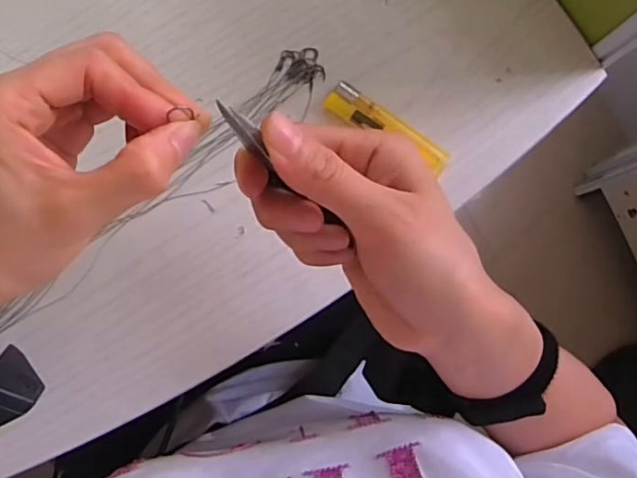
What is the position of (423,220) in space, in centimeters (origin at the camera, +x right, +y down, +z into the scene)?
(3.9, -0.6, 21.0)

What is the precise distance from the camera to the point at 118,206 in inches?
6.96

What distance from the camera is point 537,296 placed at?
123.7 cm

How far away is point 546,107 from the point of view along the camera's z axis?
35.9cm

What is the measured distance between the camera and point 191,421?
44.1cm

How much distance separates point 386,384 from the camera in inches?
12.72

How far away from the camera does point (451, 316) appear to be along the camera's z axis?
0.226 m

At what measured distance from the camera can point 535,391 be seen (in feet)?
0.913

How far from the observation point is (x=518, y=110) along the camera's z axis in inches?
13.98

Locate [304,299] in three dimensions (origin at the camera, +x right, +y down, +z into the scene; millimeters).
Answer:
(-7, 35, 332)

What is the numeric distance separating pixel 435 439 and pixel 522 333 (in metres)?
0.064

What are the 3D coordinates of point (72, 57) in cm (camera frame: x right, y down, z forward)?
(-8.3, -6.1, 17.3)

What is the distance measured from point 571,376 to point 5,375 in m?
0.314

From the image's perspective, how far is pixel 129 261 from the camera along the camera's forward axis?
314mm

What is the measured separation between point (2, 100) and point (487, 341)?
0.711ft

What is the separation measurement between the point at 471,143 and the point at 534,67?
0.077m
